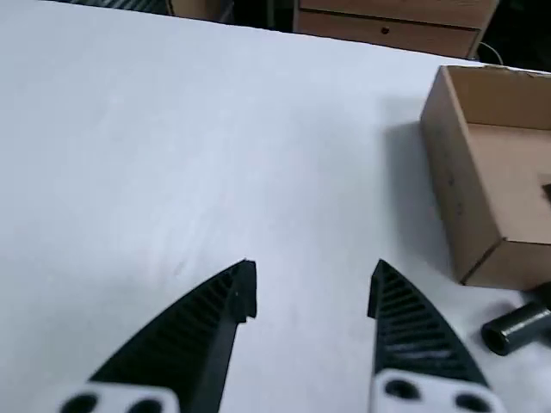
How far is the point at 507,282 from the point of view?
0.222m

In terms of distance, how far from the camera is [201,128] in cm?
28.9

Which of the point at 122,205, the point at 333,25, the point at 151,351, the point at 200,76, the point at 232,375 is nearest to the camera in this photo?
the point at 151,351

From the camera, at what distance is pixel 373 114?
1.029 ft

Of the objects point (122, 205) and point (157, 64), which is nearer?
point (122, 205)

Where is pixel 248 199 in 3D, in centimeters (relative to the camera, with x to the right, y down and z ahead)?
(-1.4, -0.2, 25.6)

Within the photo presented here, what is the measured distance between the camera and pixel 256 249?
235 mm

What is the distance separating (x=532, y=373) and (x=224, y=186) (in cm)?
20.5

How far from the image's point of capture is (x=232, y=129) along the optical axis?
291 millimetres

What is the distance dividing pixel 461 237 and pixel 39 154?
0.273m

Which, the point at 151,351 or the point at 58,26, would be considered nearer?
the point at 151,351

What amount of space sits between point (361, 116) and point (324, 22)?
0.783m

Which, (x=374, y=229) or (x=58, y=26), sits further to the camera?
(x=58, y=26)

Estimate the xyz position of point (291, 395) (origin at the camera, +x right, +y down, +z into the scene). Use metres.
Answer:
(0.011, 0.094, 0.191)

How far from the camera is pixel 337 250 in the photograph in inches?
9.41

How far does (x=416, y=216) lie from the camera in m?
0.258

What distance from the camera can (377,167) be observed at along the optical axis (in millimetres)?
281

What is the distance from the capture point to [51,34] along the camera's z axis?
1.107 ft

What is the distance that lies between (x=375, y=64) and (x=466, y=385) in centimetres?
32.5

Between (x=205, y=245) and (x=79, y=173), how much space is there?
100 millimetres

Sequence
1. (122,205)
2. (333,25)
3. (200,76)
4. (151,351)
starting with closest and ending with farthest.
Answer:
1. (151,351)
2. (122,205)
3. (200,76)
4. (333,25)

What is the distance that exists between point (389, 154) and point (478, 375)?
0.229 metres

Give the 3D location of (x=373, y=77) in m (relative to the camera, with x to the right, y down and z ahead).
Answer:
(0.090, -0.109, 0.342)
